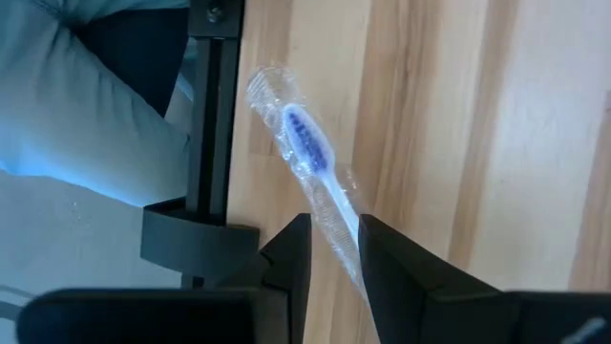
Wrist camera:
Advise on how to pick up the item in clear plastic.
Grip it gently across the handle through the wrapper, keeping off the bristles.
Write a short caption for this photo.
Wrapped toothbrush on a wooden tabletop
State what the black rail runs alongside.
the edge of the wooden tabletop
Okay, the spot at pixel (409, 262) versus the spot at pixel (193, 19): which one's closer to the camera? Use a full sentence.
Of the spot at pixel (409, 262) and the spot at pixel (193, 19), the one in front from the camera's view is the spot at pixel (409, 262).
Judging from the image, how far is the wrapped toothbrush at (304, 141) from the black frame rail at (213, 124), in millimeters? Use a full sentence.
The wrapped toothbrush at (304, 141) and the black frame rail at (213, 124) are 45mm apart.
